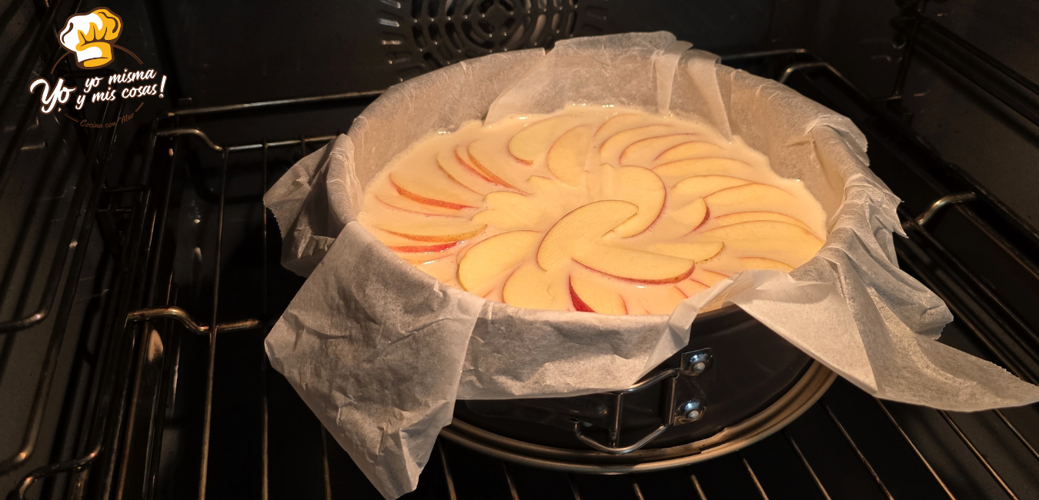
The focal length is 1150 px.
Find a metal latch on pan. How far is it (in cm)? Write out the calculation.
Pixel: (671, 399)
Opposite edges: (589, 446), (712, 361)
Span in pixels = √((712 - 589)² + (446 - 361)²) = 150 px
Physical span ≈ 6.3 cm
Depth = focal length · physical span / span in pixels = 1150 · 6.3 / 150 = 48.3 cm
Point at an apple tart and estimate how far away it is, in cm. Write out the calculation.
Pixel: (590, 210)
Opposite edges: (365, 206), (823, 215)
Span in pixels = √((823 - 365)² + (215 - 206)²) = 458 px
Physical span ≈ 24.4 cm
Depth = focal length · physical span / span in pixels = 1150 · 24.4 / 458 = 61.3 cm
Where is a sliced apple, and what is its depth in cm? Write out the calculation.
Pixel: (766, 240)
Opposite edges: (697, 233), (821, 246)
Span in pixels = √((821 - 697)² + (246 - 233)²) = 125 px
Physical span ≈ 6.3 cm
Depth = focal length · physical span / span in pixels = 1150 · 6.3 / 125 = 58.0 cm
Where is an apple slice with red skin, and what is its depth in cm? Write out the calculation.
Pixel: (634, 264)
Opposite edges: (573, 256), (692, 271)
Span in pixels = √((692 - 573)² + (271 - 256)²) = 120 px
Physical span ≈ 5.7 cm
Depth = focal length · physical span / span in pixels = 1150 · 5.7 / 120 = 54.6 cm
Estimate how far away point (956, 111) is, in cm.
67.4
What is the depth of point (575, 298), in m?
0.53
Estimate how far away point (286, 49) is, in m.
0.69
